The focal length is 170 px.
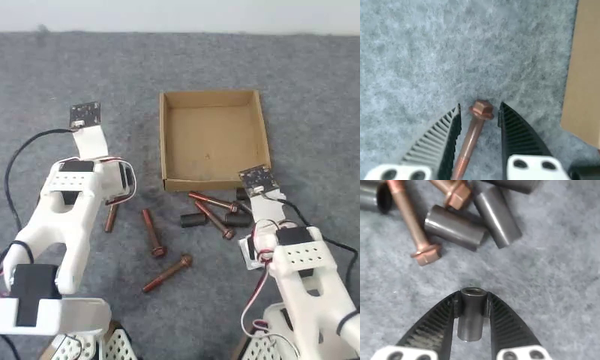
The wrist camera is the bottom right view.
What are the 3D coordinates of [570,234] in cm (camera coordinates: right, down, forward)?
(6.0, -2.5, 11.8)

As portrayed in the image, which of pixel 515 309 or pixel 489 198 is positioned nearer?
pixel 489 198

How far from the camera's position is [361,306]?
126 mm

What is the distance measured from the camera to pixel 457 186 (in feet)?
0.311

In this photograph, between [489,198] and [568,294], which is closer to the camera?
[489,198]

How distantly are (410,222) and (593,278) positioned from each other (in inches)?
5.19

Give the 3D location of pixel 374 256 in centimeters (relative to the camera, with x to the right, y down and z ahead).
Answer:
(-7.6, -1.0, 11.8)

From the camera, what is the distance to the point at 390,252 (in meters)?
0.117

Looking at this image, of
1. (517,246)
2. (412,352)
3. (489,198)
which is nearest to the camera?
(412,352)

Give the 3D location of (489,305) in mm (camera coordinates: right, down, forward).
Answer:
(4, 23, 113)

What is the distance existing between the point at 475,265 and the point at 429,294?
1.59 inches

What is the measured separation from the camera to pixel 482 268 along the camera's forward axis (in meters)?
0.122

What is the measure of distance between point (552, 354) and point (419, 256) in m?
0.128

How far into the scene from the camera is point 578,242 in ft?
0.391

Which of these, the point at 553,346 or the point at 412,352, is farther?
the point at 553,346

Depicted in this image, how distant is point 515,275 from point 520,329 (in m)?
0.043

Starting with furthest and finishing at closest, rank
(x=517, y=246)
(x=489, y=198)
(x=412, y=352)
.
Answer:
(x=517, y=246) > (x=489, y=198) > (x=412, y=352)

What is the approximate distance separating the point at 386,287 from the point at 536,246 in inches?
4.39

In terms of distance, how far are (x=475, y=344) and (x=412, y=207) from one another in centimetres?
11.0

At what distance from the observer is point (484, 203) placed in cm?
9.8

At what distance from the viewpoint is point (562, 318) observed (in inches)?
5.17

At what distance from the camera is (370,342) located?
0.133 m

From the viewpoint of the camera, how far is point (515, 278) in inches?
4.89
